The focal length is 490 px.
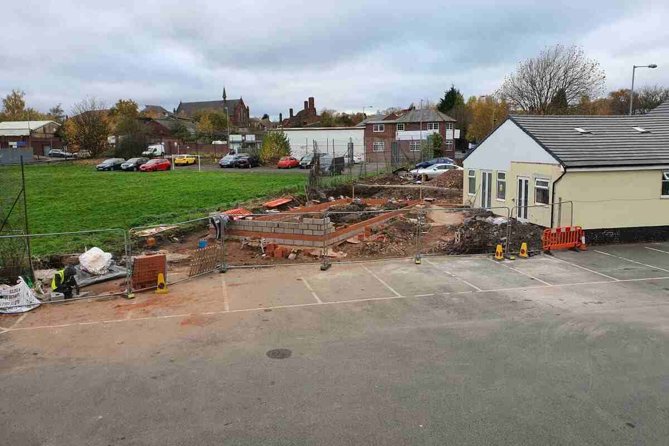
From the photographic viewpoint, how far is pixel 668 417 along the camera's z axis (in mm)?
6223

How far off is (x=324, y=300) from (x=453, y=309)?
2937 mm

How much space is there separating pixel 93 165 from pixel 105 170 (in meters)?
6.06

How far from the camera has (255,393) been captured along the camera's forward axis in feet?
22.7

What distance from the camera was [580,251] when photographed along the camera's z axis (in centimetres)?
1691

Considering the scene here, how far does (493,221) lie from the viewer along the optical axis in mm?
20469

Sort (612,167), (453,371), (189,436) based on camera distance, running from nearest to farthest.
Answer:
(189,436), (453,371), (612,167)

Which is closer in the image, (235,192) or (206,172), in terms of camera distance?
(235,192)

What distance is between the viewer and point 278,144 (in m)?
57.0

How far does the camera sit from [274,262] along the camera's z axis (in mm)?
15047

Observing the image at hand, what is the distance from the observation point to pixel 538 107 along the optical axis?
162ft

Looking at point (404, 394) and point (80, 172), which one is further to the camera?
point (80, 172)

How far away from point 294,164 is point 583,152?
36.7 metres

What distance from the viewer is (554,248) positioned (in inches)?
659

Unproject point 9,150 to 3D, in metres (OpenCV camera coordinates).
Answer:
(-9.19, -2.04, 13.91)

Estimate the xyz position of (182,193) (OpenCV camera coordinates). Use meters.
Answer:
(-9.40, -1.85, 30.42)

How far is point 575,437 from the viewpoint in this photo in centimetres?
578

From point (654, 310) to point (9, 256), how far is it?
15.0 m

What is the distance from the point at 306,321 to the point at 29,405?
4971 millimetres

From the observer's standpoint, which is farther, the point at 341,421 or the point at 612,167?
the point at 612,167

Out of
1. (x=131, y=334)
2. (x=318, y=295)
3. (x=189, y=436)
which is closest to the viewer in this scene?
(x=189, y=436)

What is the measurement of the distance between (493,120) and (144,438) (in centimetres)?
6351

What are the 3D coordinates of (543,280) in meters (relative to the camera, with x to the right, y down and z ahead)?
(5.66, 1.55, 13.30)
